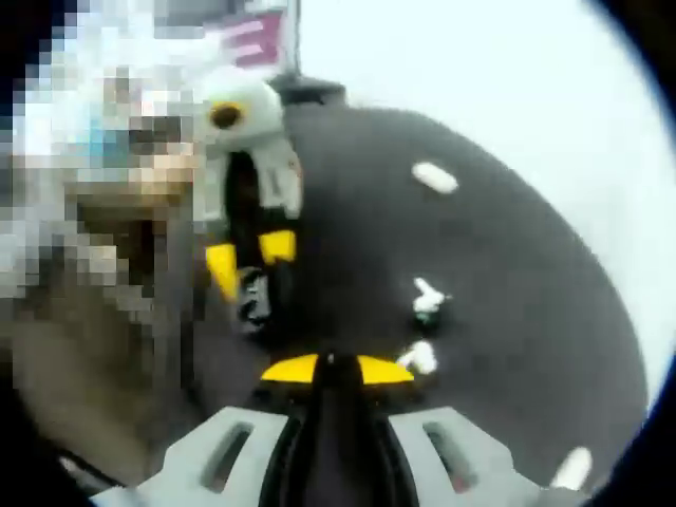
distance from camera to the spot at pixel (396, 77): 25.2 in
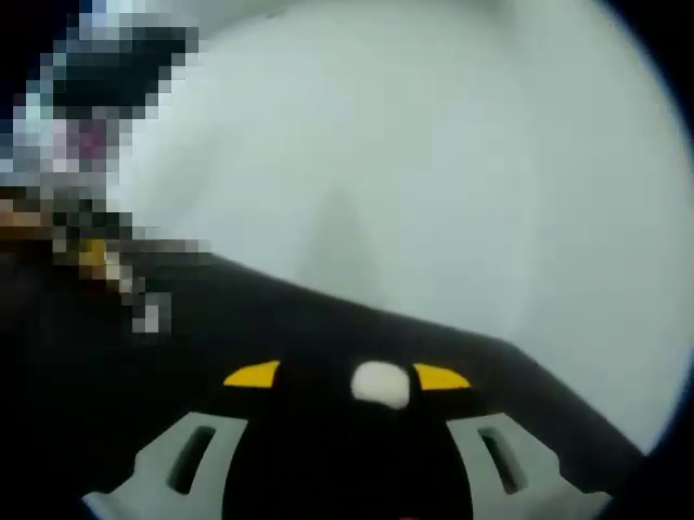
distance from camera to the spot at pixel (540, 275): 16.1 in
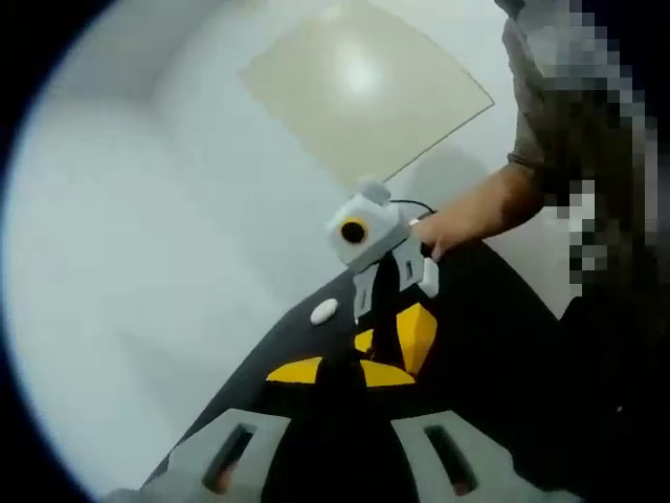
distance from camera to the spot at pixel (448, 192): 23.0 in
